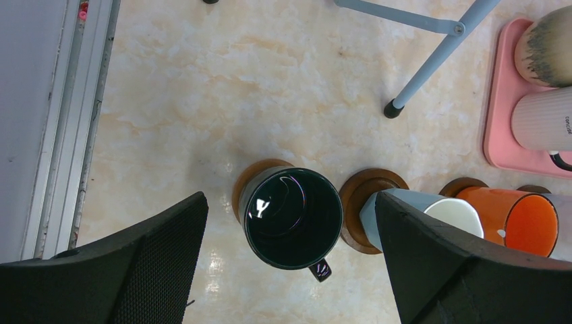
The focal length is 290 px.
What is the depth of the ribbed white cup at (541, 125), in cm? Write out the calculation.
Actual size ≈ 8.2 cm
Edge pixels: (541, 92), (541, 150)
Apparent size = 150 − 92 = 58 px
Depth = focal length × actual size / apparent size = 290 × 8.2 / 58 = 41.0 cm
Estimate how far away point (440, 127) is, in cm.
40.1
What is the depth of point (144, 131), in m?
0.29
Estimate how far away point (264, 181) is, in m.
0.24
